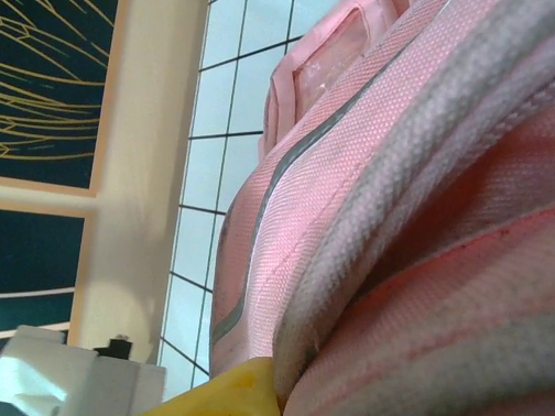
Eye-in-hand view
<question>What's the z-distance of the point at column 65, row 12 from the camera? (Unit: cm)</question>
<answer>59 centimeters</answer>
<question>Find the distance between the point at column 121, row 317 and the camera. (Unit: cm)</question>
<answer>69 centimeters</answer>
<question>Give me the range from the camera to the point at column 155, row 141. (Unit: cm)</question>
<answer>69 centimeters</answer>
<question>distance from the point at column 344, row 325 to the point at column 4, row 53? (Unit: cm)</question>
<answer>64 centimeters</answer>
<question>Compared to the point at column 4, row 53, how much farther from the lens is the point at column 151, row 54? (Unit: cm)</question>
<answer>11 centimeters</answer>
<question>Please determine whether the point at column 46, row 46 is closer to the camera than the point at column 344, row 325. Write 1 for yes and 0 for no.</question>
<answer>0</answer>
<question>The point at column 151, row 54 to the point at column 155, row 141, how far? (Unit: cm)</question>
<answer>13 centimeters</answer>
